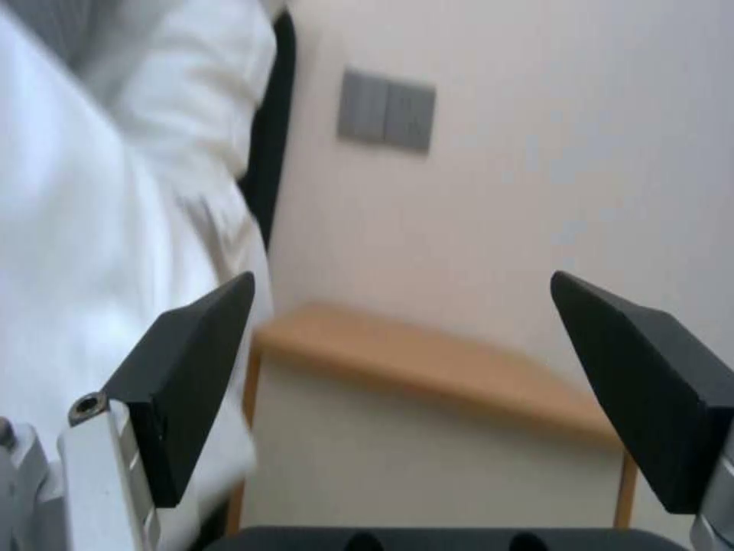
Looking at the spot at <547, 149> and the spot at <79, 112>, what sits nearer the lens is the spot at <79, 112>.
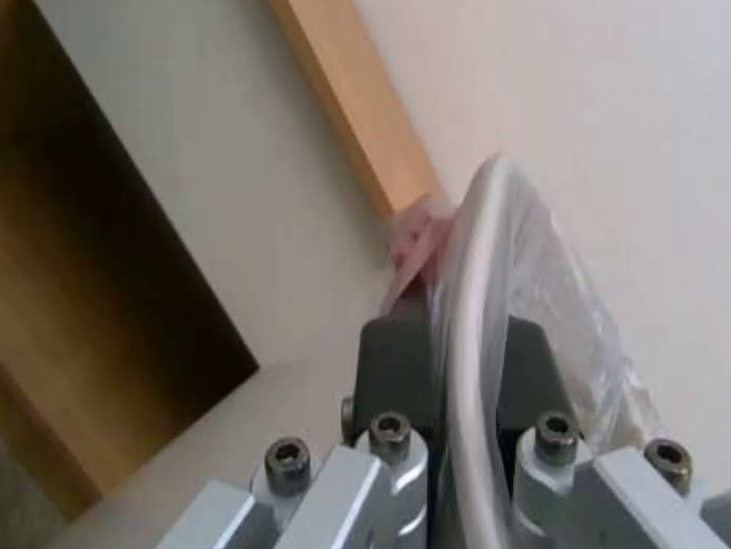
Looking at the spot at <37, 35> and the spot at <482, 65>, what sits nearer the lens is the spot at <37, 35>.
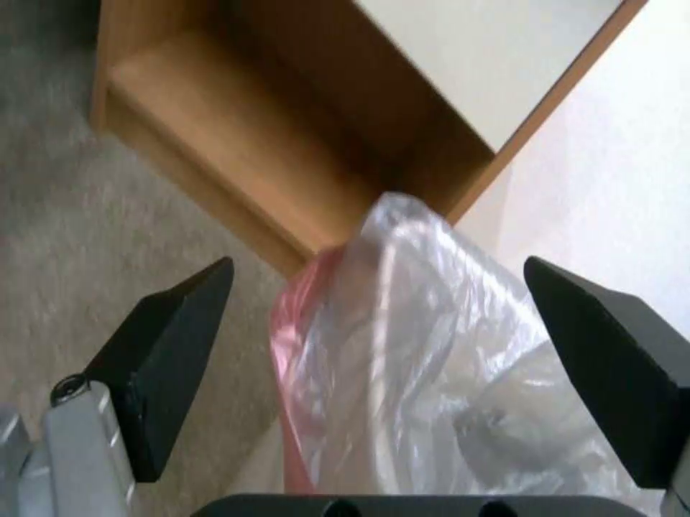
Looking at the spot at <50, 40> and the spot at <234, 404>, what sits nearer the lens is the spot at <234, 404>.
